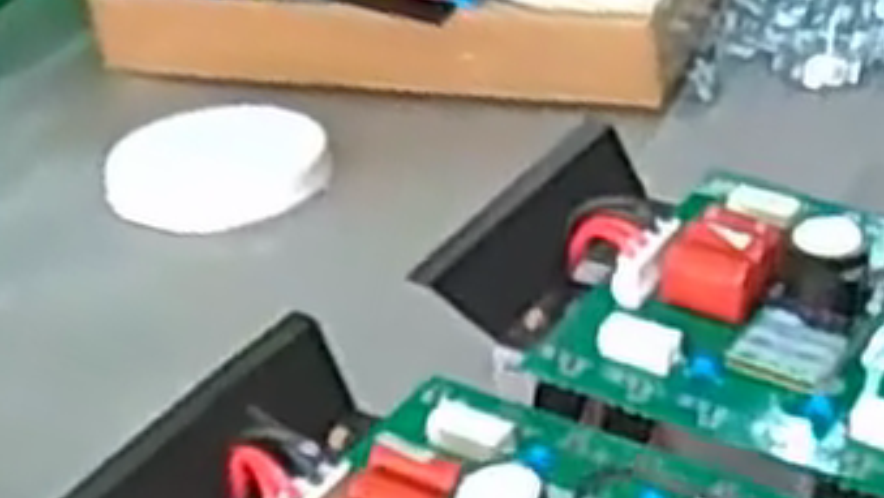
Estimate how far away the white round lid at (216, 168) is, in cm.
86.5
